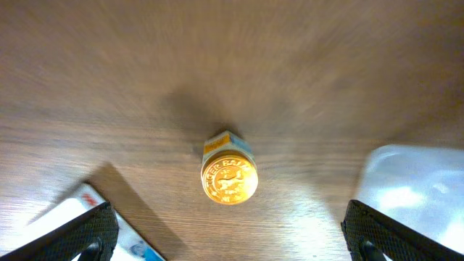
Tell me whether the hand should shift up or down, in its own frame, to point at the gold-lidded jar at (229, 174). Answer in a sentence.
To aim directly at the gold-lidded jar at (229, 174), the end effector must shift, in its own frame, down.
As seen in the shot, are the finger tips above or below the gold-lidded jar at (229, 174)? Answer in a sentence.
The finger tips appear below the gold-lidded jar at (229, 174) in the shot.
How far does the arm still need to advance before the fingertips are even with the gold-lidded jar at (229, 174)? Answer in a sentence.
The forward offset of the gold-lidded jar at (229, 174) from the gripper's fingertips along the tool axis is 2.7 inches.
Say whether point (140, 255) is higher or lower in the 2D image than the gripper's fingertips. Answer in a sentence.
Point (140, 255) is lower in the 2D image.
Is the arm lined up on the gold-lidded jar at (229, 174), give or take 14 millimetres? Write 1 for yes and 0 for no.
0
